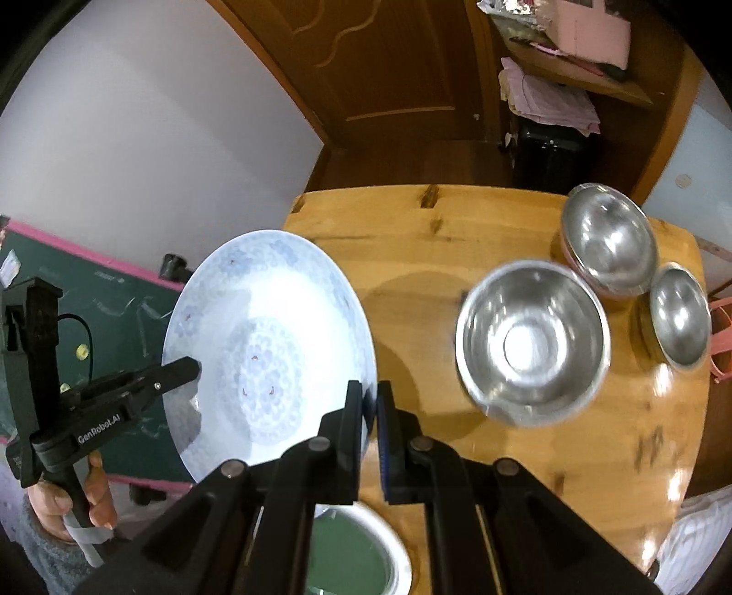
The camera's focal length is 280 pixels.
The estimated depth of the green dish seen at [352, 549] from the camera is 0.249 m.
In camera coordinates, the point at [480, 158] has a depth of 1.053 m.
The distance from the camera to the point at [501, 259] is 0.287 m.
